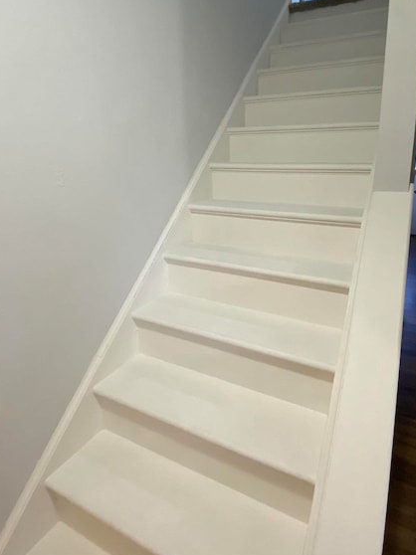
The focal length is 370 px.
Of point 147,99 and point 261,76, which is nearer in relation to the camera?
point 147,99

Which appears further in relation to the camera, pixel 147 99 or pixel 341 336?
pixel 147 99

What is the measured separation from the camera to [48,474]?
141cm

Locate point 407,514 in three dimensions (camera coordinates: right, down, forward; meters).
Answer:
(0.82, 0.95, 1.61)

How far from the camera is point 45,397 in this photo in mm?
1370

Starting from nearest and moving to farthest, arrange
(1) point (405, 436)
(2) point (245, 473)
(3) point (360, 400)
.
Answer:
(3) point (360, 400), (2) point (245, 473), (1) point (405, 436)

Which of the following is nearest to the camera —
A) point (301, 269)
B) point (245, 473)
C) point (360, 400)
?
point (360, 400)

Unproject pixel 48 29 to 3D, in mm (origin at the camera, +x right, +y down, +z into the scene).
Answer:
(-507, -794, 1129)

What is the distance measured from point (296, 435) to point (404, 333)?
2.09 m

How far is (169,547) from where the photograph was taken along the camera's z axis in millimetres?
1180

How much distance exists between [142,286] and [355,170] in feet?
3.63

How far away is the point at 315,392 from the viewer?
132cm

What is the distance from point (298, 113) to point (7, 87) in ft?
5.04

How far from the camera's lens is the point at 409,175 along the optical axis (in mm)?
1286

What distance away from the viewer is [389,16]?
43.8 inches

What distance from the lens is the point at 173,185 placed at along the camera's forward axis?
1.81 m

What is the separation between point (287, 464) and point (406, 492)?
2.99 ft

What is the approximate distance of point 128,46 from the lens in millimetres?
1419

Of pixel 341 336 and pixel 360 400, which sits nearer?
pixel 360 400

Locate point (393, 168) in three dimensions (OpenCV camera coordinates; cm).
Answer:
(68, -40, 129)

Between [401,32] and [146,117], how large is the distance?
103 cm

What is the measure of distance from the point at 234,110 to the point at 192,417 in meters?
1.68

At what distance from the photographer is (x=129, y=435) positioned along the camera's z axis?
154cm
